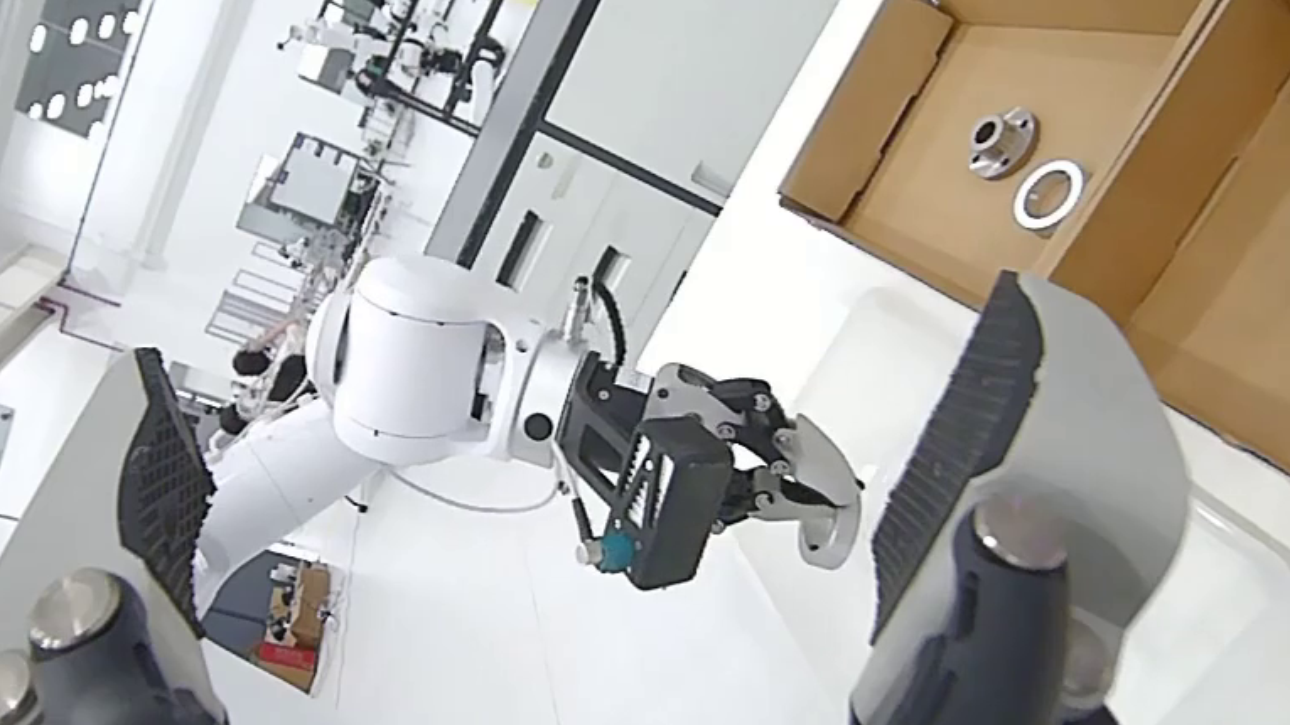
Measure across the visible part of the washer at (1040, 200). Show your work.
True size ~ 5.3 cm
Edge pixels: (1018, 223), (1077, 164)
Size in pixels = sqrt((1077 - 1018)**2 + (223 - 164)**2) = 83 px
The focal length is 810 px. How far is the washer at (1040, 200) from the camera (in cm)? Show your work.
Depth = focal length * true size / size in pixels = 810 * 5.3 / 83 = 51.7 cm
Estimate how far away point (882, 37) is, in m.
0.70
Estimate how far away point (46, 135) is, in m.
5.58
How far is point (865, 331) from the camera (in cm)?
65.6
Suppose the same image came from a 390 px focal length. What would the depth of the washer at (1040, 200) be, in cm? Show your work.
Depth = focal length * true size / size in pixels = 390 * 5.3 / 83 = 24.9 cm
